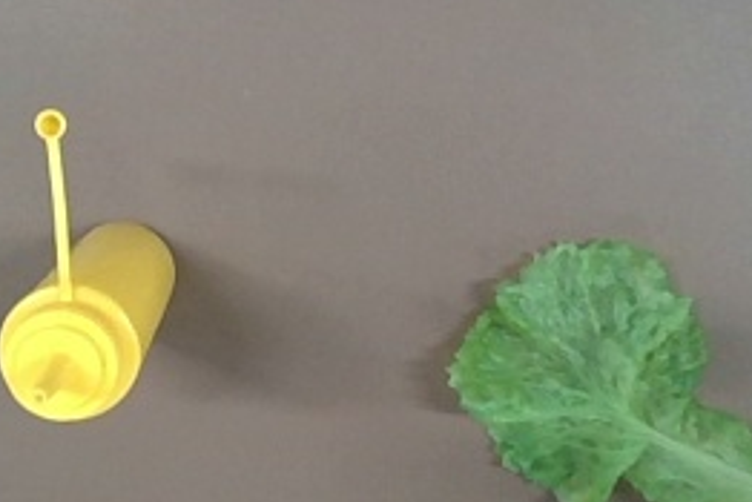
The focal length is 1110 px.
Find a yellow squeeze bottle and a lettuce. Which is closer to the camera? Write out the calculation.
Yellow squeeze bottle: pixel (78, 334), depth ≈ 35.8 cm
Lettuce: pixel (578, 368), depth ≈ 49.6 cm
Compare the depths: 35.8 < 49.6
Closer: yellow squeeze bottle
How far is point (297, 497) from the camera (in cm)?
52.5
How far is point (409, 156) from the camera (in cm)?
50.0
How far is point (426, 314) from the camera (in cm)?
51.1
